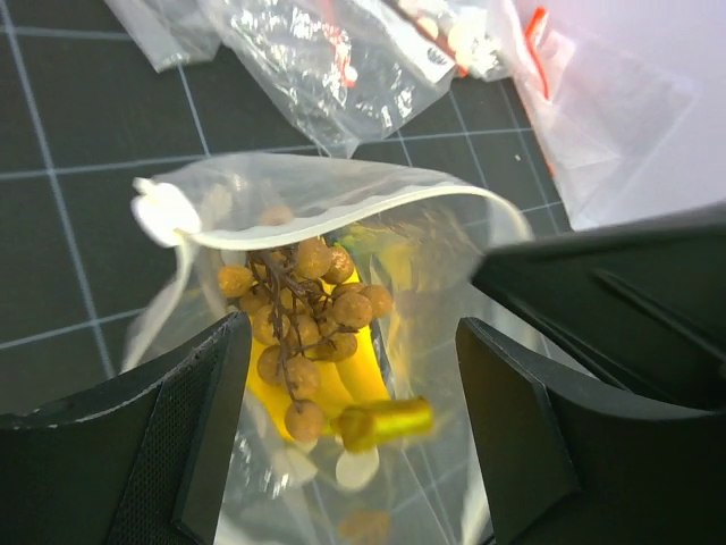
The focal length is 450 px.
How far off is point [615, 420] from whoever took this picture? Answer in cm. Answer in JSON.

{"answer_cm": 6}

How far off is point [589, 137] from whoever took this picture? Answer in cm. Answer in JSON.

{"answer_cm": 59}

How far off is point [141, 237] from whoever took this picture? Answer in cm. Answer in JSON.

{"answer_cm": 32}

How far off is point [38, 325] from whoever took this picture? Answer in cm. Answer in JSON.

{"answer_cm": 28}

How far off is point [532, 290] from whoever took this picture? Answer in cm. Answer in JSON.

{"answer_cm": 13}

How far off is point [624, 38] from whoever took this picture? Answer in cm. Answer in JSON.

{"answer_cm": 55}

